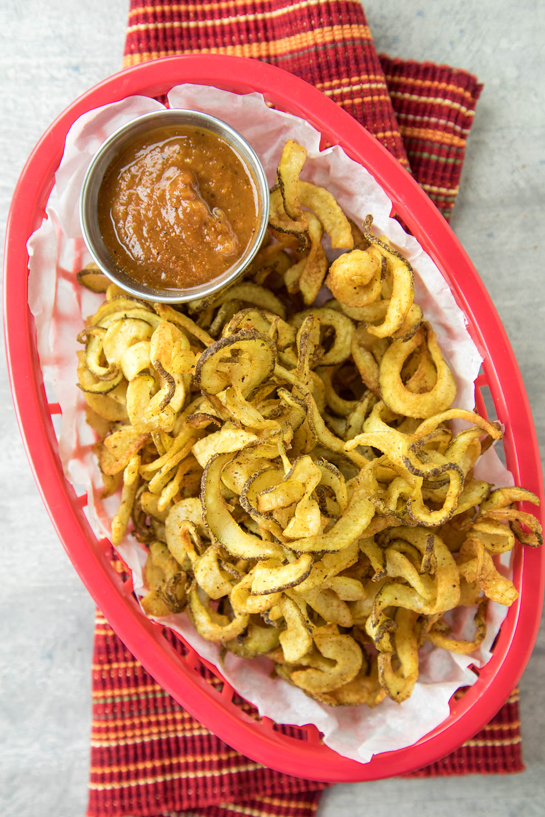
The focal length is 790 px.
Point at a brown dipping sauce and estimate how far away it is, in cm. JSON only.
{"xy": [176, 208], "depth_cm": 25.5}
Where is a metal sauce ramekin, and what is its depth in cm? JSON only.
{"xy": [102, 168], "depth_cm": 26.3}
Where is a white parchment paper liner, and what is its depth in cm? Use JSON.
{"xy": [77, 438], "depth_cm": 29.3}
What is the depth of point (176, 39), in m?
0.313
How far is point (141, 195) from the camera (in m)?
0.261
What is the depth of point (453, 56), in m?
0.341
